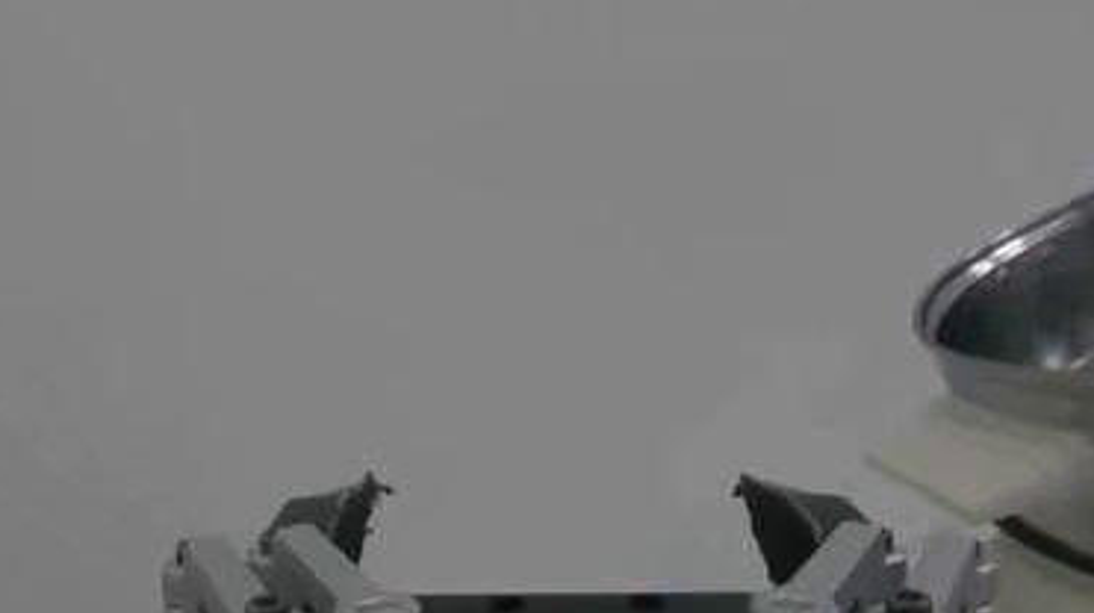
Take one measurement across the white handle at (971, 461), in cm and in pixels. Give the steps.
Actual size ≈ 6.6 cm
Opposite edges: (894, 441), (1090, 494)
Apparent size = √((1090 − 894)² + (494 − 441)²) = 203 px
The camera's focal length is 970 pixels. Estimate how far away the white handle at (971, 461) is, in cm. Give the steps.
Depth = focal length × actual size ÷ apparent size = 970 × 6.6 ÷ 203 = 31.5 cm
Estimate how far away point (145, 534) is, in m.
0.65
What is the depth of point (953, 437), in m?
0.33
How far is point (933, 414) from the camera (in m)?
0.35
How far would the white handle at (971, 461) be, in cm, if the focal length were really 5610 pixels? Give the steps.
Depth = focal length × actual size ÷ apparent size = 5610 × 6.6 ÷ 203 = 182.4 cm
